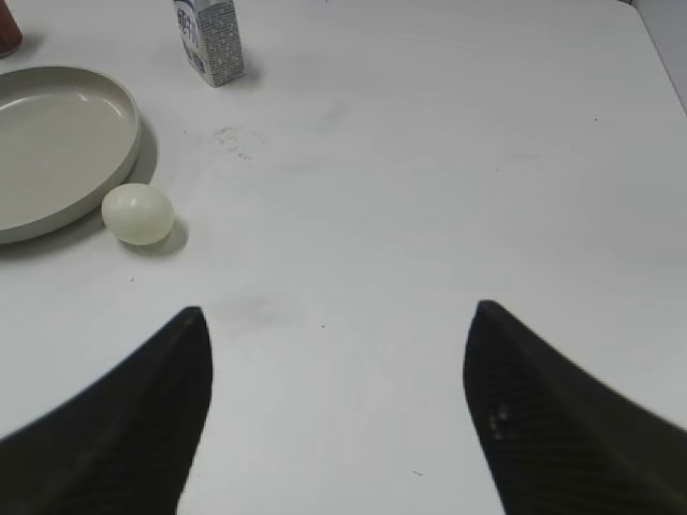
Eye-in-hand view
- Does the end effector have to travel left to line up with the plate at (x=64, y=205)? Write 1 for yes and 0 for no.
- 1
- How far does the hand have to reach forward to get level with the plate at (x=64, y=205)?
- Still 29.3cm.
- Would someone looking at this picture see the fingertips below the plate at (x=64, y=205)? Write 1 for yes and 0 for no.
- 1.
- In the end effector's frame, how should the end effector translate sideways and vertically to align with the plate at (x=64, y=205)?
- Go 20.9cm to the left and 7.5cm down.
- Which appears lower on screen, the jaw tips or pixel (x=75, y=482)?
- Pixel (x=75, y=482) is lower in the image.
